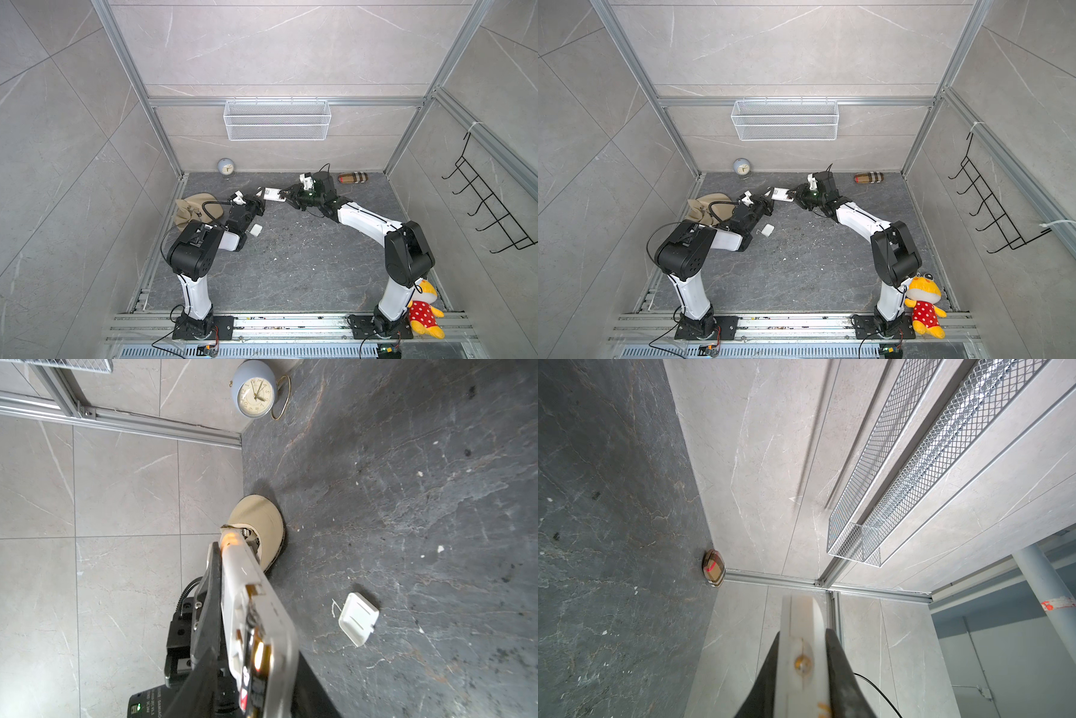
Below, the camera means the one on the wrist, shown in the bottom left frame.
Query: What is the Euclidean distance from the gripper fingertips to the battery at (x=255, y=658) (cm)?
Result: 2.6 cm
